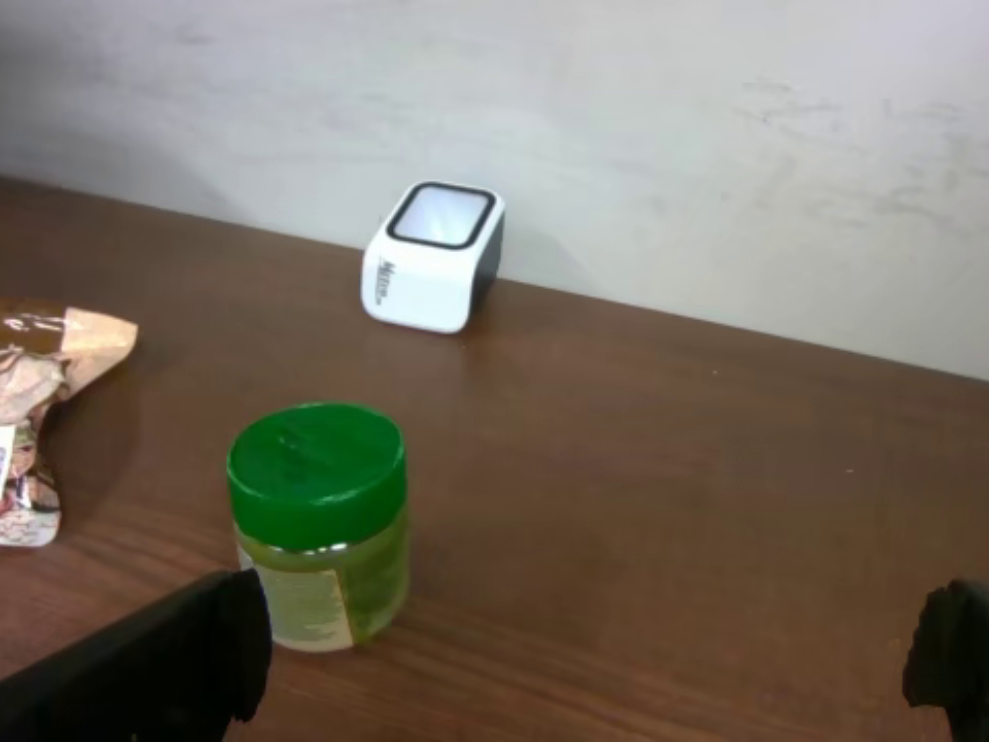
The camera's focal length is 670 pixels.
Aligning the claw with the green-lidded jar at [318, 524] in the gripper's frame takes 3.8in left and 3.1in down.
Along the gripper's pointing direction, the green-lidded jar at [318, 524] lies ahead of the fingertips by 4.8in.
